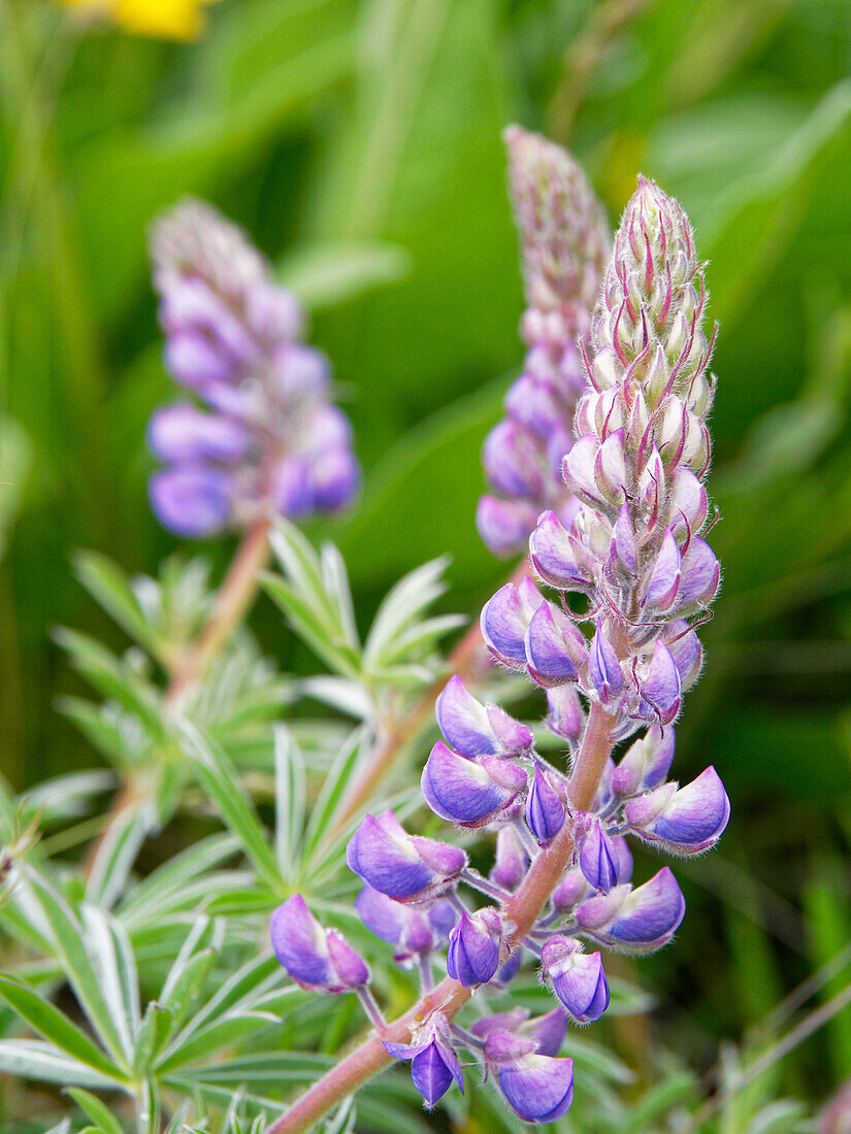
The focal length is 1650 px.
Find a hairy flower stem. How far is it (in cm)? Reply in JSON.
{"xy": [199, 657], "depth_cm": 32.3}
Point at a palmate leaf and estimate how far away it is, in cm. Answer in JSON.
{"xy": [78, 964], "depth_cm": 24.0}
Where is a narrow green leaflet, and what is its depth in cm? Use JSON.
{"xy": [230, 801], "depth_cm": 25.9}
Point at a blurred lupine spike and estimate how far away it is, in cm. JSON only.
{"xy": [548, 340], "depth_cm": 26.2}
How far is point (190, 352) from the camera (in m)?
0.336
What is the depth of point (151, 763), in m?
0.308
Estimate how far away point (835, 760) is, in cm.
38.6
